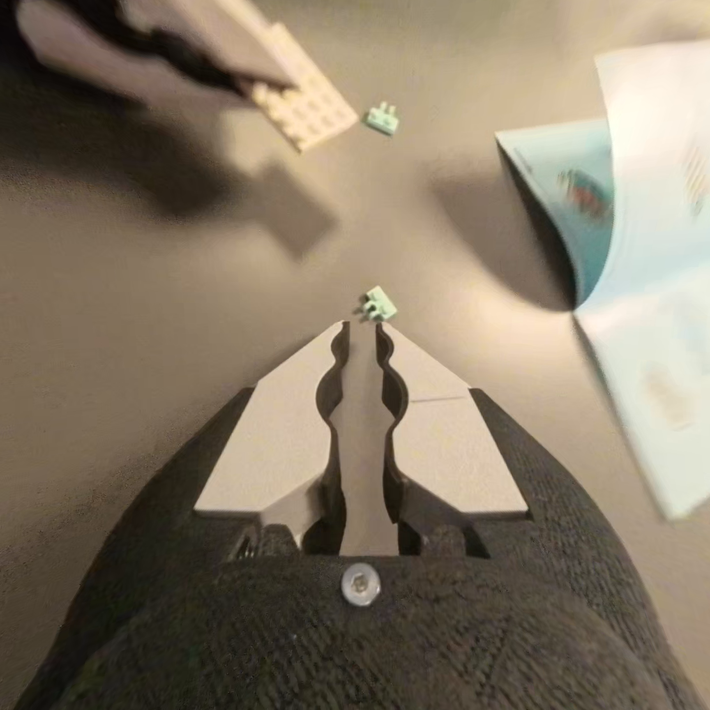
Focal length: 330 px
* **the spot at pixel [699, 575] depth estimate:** 17.5 centimetres
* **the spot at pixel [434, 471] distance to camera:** 7.1 centimetres
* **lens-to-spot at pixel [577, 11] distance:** 24.3 centimetres
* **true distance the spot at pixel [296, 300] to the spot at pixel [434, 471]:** 11.2 centimetres
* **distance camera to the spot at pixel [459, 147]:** 19.7 centimetres
